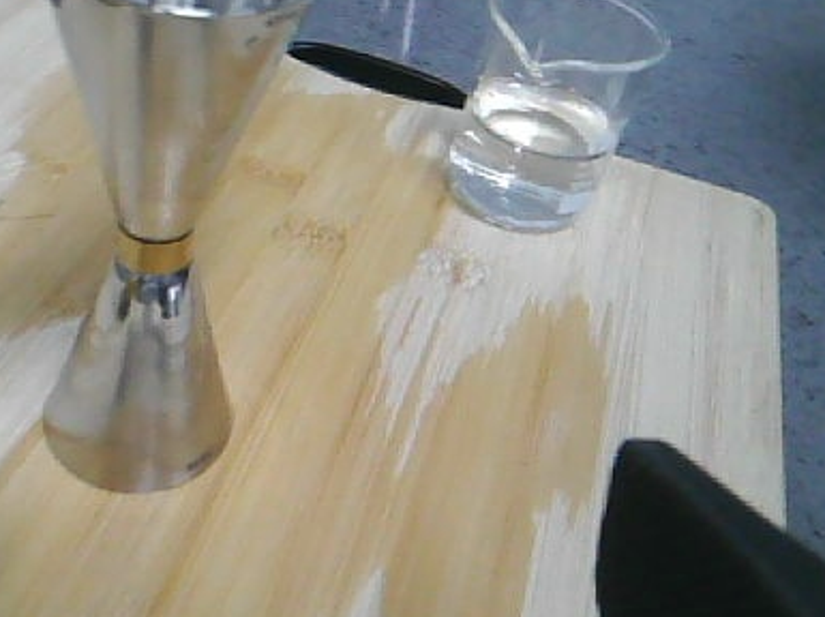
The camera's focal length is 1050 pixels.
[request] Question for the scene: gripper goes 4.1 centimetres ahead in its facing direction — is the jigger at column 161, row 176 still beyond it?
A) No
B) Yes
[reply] B) Yes
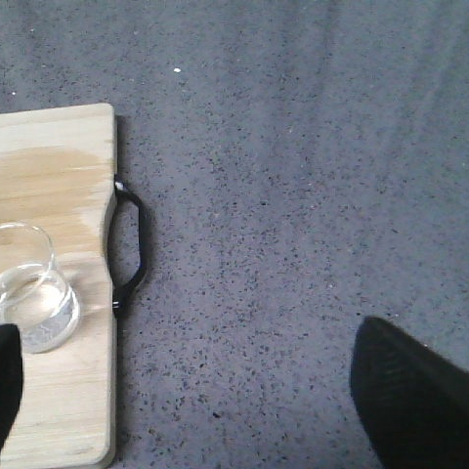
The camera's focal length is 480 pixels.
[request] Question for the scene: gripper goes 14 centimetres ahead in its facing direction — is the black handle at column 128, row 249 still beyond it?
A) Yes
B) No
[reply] A) Yes
